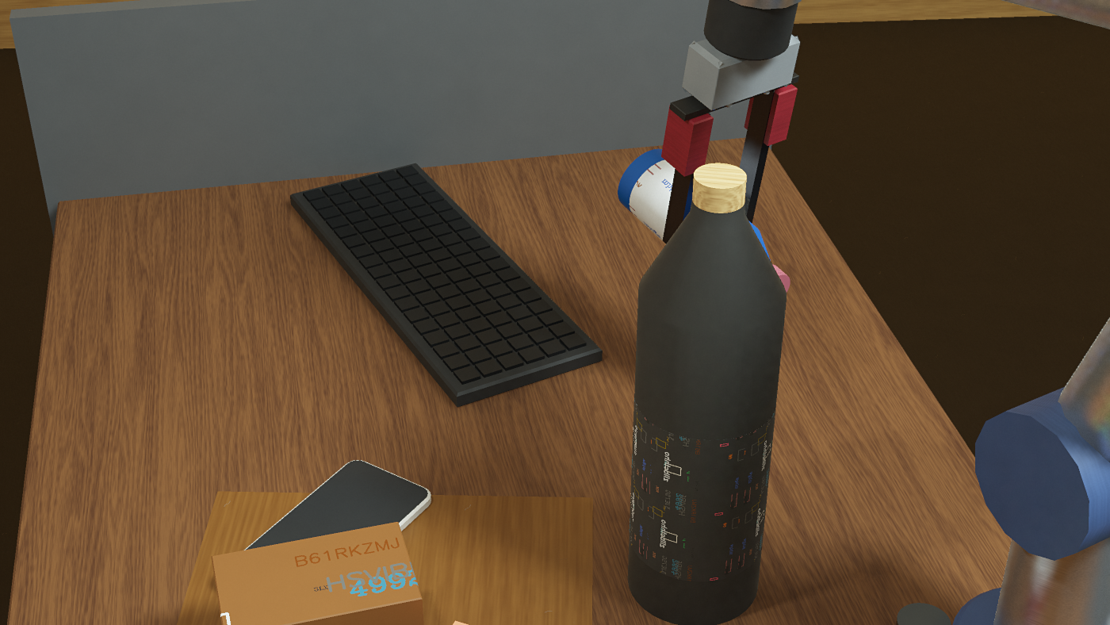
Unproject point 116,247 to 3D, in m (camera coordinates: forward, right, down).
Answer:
(1.432, -0.395, -0.059)

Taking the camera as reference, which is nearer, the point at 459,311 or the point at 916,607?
the point at 916,607

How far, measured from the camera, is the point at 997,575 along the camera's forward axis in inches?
42.50

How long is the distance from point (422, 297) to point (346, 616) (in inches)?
17.31

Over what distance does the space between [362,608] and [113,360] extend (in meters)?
0.44

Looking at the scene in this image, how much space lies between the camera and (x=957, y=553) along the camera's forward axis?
1.10 metres

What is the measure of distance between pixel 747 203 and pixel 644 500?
0.915 feet

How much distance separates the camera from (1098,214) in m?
2.79

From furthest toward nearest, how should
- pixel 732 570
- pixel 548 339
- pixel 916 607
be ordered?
pixel 548 339
pixel 732 570
pixel 916 607

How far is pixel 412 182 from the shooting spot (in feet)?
4.91

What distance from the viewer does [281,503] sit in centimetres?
113.9

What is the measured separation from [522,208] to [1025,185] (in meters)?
1.64

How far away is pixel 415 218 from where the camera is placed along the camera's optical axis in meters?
1.45

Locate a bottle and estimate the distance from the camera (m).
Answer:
(704,410), 0.940 m

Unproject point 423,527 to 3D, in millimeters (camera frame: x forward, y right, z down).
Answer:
(1118, -92, 151)

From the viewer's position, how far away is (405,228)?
142.8 cm

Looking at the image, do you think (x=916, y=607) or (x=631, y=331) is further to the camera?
(x=631, y=331)

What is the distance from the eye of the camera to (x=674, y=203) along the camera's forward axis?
1.15 metres
